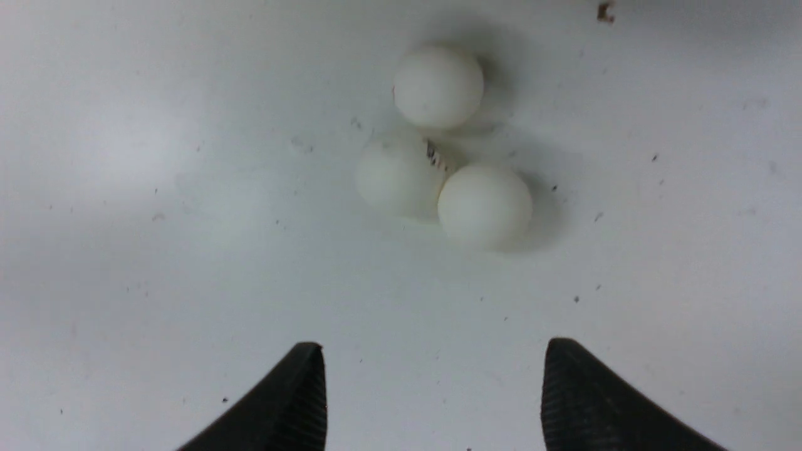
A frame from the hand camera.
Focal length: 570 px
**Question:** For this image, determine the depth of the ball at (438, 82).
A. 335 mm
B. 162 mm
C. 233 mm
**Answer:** C.

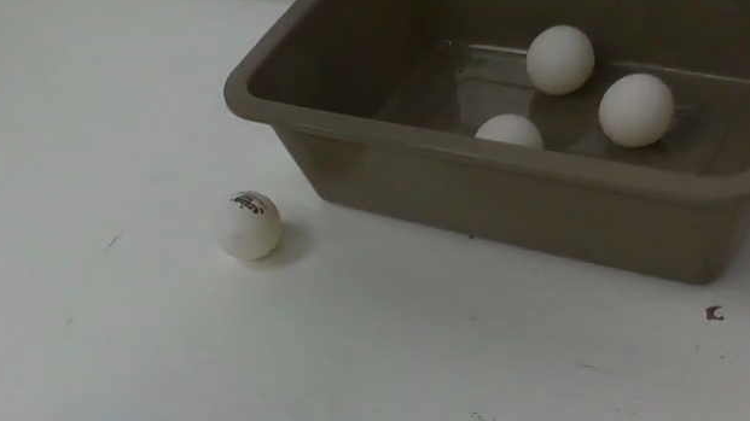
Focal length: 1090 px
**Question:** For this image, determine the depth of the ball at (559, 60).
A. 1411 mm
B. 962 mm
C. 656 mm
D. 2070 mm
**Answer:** C.

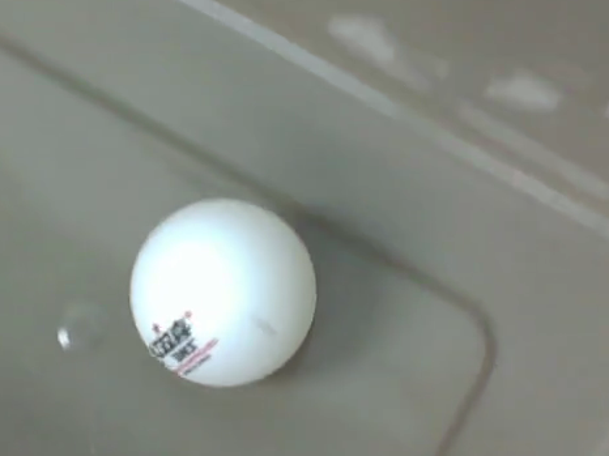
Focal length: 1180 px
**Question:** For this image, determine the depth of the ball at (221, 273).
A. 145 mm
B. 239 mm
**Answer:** B.

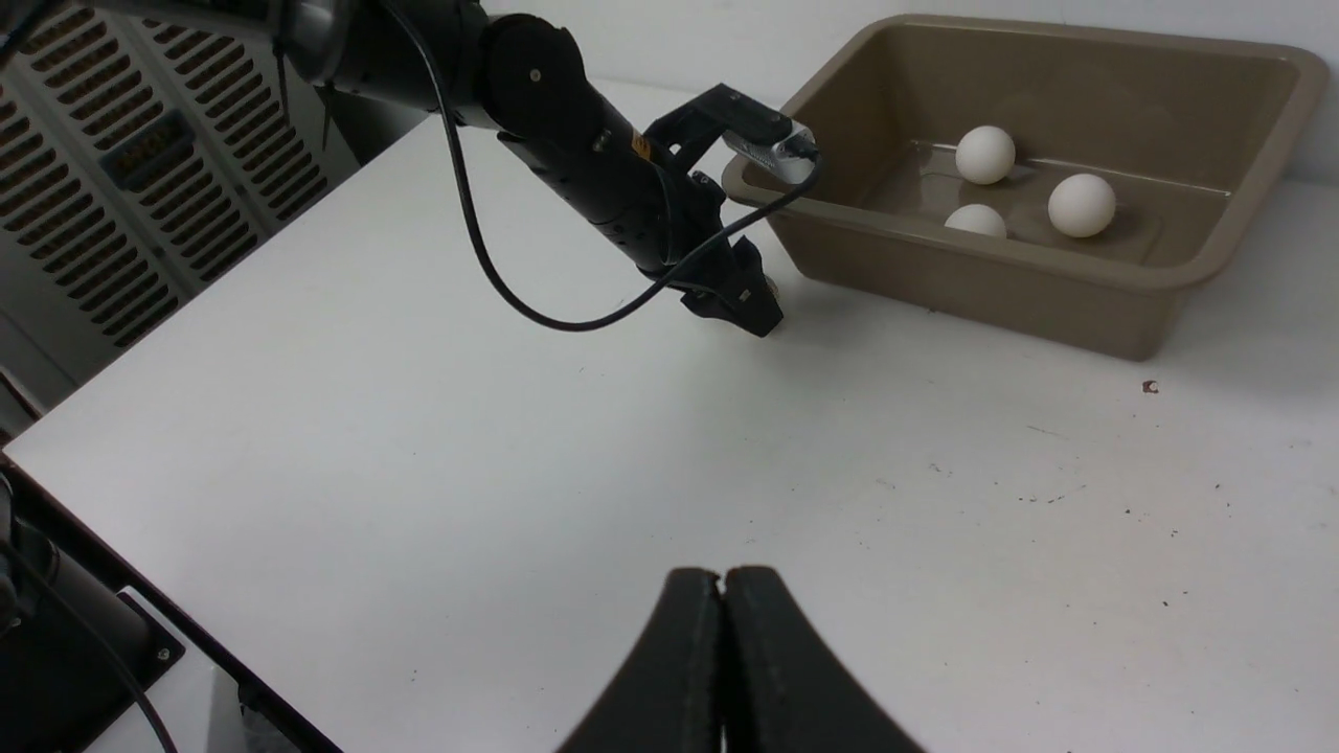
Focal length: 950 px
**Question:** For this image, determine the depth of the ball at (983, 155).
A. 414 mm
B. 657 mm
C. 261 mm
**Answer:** B.

